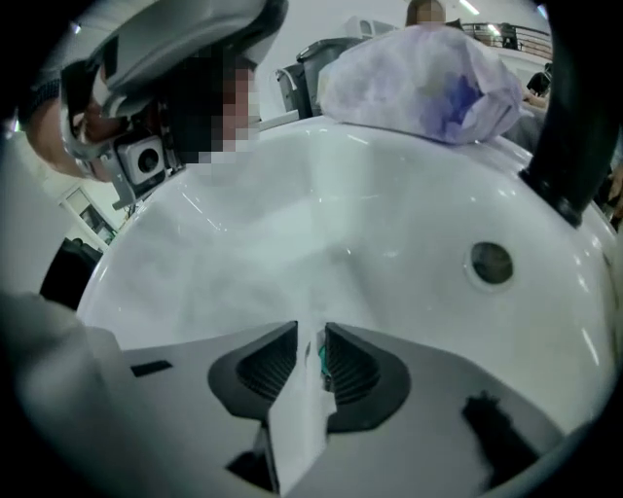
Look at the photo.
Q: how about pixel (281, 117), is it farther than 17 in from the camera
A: Yes
